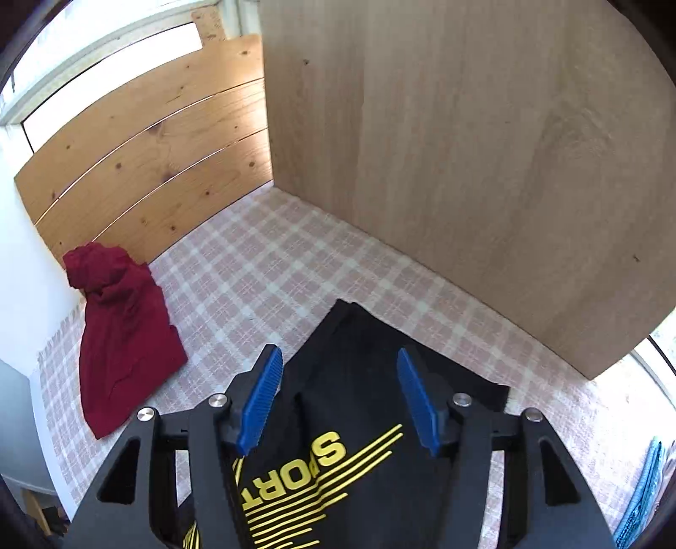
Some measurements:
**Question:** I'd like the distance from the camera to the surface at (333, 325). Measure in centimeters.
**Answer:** Roughly 25.1 centimeters.

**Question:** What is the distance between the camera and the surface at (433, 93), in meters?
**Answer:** Roughly 0.171 meters.

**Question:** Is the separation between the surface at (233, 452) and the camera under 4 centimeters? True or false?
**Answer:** False.

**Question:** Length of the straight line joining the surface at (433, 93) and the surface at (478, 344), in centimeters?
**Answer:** Roughly 24.1 centimeters.

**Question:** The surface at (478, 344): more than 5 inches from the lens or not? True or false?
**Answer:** True.

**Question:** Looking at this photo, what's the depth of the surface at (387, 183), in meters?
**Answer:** Roughly 0.269 meters.

